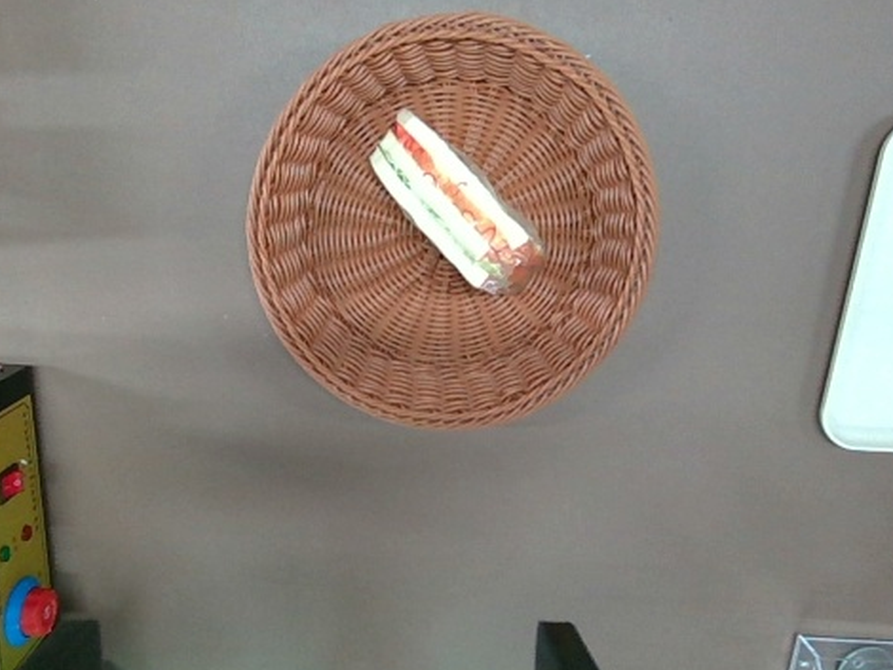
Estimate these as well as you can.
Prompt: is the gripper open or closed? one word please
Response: open

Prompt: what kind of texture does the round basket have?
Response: woven, wicker-like

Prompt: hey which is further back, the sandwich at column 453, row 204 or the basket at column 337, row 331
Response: The basket

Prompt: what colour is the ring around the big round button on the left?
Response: the ring around the button is blue.

